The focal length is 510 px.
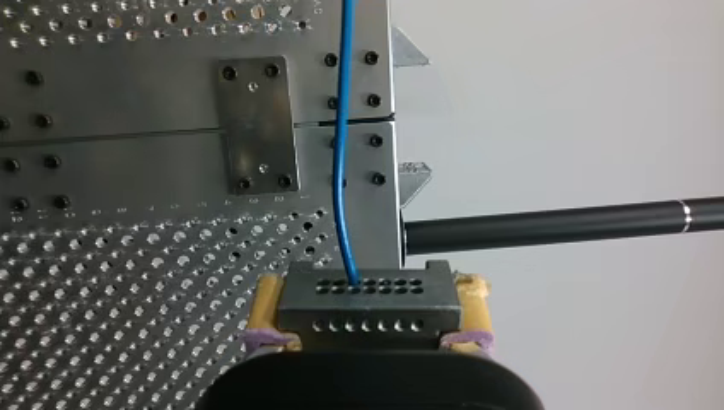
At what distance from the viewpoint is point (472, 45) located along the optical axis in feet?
1.369

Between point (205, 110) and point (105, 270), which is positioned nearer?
point (205, 110)

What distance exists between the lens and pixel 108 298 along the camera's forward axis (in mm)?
415

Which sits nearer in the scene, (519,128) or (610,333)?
(519,128)

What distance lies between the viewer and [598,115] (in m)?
0.438

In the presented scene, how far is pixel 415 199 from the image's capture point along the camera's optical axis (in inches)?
18.11

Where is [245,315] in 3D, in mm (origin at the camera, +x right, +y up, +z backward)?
(-98, -79, -425)

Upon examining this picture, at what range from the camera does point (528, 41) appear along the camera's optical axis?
417mm

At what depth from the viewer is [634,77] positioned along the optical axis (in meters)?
0.434

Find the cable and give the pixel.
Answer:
[340, 156]

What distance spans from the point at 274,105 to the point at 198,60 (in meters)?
0.061

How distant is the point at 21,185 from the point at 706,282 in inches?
23.14

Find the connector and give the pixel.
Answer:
(367, 291)

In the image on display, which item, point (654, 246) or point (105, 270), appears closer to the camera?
point (105, 270)

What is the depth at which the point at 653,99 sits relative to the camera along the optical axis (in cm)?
44.2

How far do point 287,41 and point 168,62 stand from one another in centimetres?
8.7

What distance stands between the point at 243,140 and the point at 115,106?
3.73 inches

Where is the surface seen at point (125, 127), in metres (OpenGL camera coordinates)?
(-0.176, 0.068, -0.381)

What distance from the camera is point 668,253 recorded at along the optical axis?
0.466m
